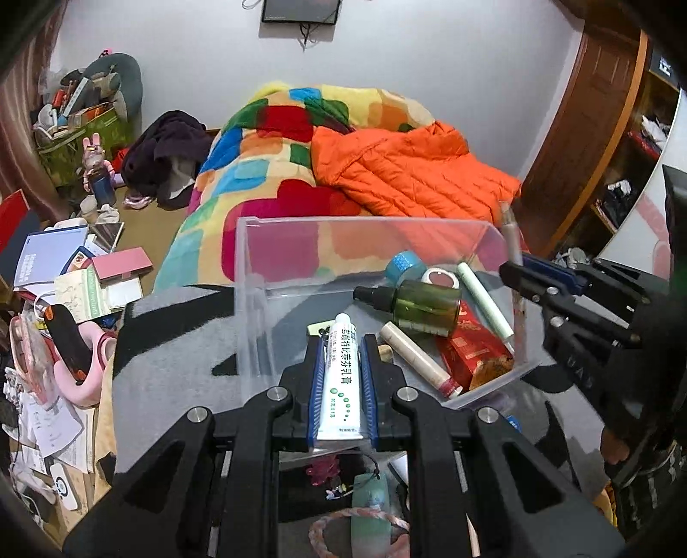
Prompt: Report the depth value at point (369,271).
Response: 10.1 inches.

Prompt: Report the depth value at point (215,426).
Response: 2.5 inches.

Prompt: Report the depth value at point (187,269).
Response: 13.5 inches.

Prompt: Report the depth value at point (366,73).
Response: 48.1 inches.

